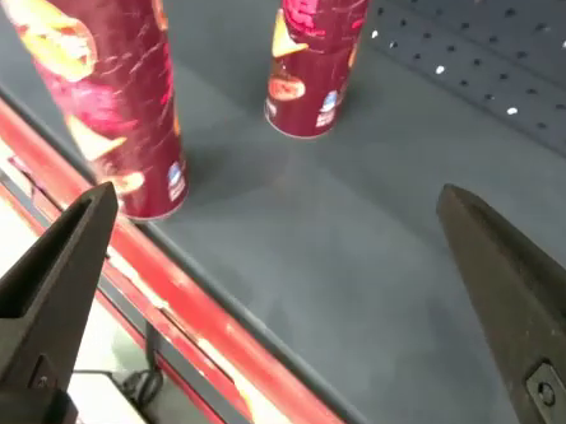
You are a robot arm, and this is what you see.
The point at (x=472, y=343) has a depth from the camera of 11.5in.
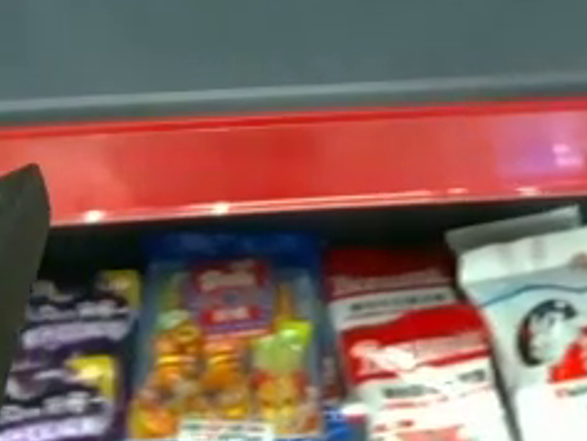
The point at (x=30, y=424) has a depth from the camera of 25.5in.
